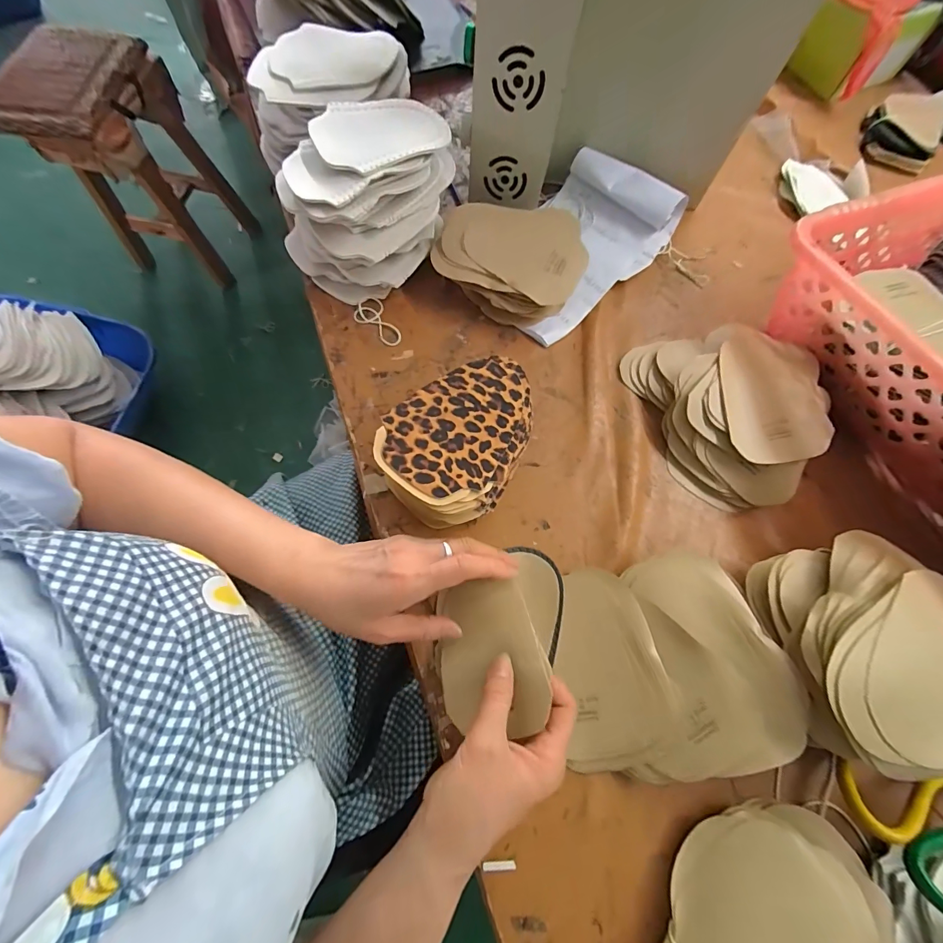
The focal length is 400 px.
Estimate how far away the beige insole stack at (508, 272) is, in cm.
45.1
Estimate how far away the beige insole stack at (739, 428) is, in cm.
40.9
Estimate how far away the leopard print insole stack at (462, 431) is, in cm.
36.7
